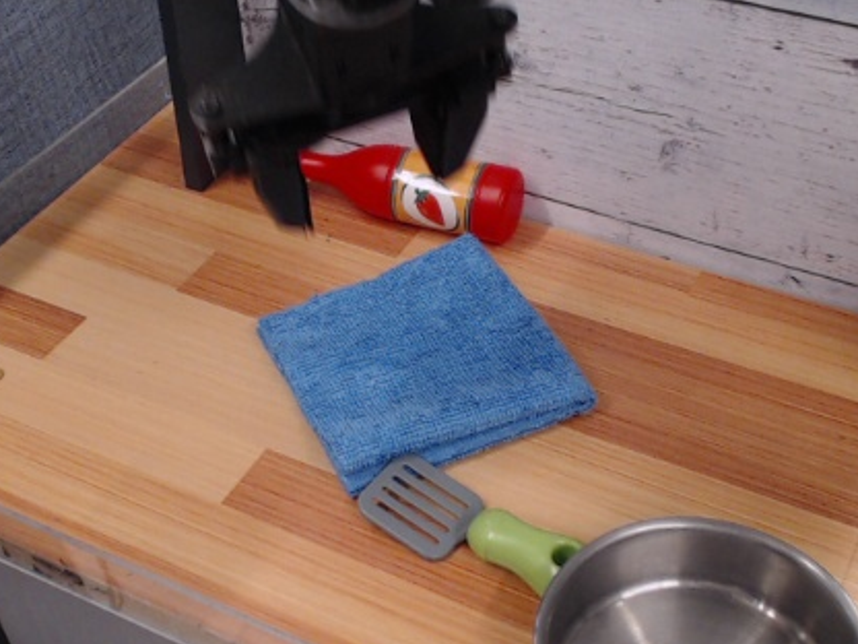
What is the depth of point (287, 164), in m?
0.390
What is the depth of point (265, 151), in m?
0.386
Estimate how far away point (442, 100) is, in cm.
42.1
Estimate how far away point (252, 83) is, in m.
0.377
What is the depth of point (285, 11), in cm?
38.6
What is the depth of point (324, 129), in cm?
39.9
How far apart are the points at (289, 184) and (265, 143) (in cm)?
1.9
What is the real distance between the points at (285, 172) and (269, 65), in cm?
3.3
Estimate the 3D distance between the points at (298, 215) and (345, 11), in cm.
10.2
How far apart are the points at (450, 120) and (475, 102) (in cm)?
1.6
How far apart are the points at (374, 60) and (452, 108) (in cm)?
4.9
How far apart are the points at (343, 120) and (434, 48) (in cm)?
3.8
